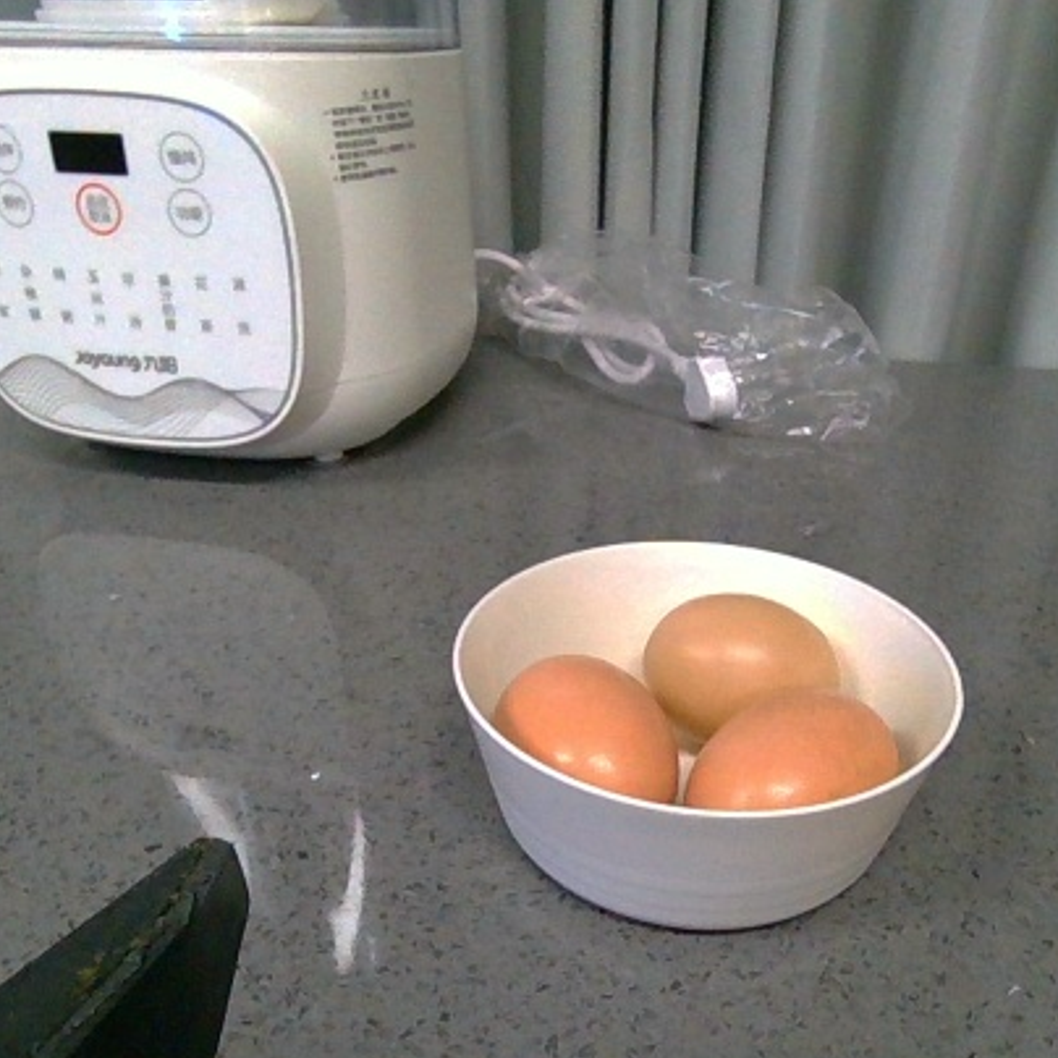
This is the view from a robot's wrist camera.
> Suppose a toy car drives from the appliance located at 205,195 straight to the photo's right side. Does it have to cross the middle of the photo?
yes
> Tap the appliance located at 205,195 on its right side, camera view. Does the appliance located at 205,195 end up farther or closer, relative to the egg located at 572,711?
farther
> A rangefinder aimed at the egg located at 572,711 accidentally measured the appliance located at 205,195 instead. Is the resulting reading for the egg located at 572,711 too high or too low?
too high
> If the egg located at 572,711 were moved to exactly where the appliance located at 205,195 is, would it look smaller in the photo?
yes
